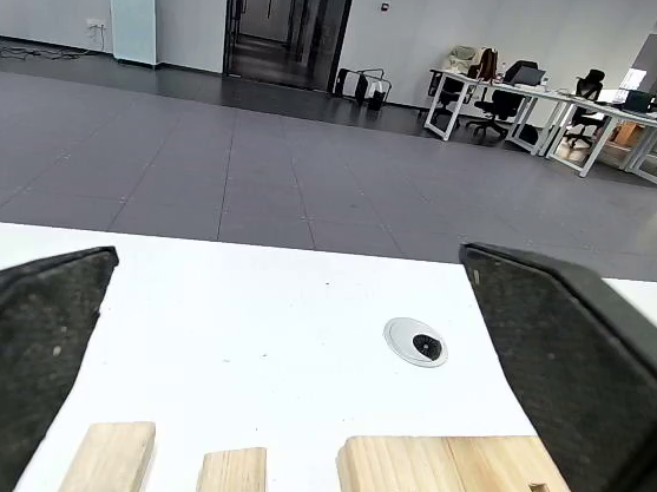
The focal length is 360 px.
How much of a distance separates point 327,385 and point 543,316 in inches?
10.00

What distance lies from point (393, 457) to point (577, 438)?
0.195 meters

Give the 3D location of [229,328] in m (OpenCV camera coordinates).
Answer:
(-0.092, 0.076, 0.326)

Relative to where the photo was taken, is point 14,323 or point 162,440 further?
point 162,440

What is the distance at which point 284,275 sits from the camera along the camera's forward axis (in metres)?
0.412

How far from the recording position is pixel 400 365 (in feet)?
1.111

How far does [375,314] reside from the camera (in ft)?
1.287

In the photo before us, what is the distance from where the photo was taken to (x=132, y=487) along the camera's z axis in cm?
19.4

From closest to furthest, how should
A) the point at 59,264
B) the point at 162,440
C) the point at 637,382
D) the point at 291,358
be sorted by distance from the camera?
1. the point at 637,382
2. the point at 59,264
3. the point at 162,440
4. the point at 291,358

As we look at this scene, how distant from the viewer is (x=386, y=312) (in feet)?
1.313

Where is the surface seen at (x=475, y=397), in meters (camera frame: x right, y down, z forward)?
(0.132, 0.136, 0.326)

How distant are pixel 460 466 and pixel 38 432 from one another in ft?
0.802

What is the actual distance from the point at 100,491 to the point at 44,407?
169 millimetres

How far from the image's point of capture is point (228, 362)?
29.3cm

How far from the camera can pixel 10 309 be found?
2.35 inches

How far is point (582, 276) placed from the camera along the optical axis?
0.217ft

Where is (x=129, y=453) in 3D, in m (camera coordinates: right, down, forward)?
(-0.120, 0.125, 0.209)

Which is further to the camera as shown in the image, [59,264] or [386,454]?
[386,454]

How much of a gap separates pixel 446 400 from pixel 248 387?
0.560 feet

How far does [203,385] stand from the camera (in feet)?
0.886

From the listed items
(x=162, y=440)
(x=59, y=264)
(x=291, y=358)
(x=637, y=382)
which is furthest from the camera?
(x=291, y=358)

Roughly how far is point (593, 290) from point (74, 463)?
0.849 ft

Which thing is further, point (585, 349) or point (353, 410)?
point (353, 410)
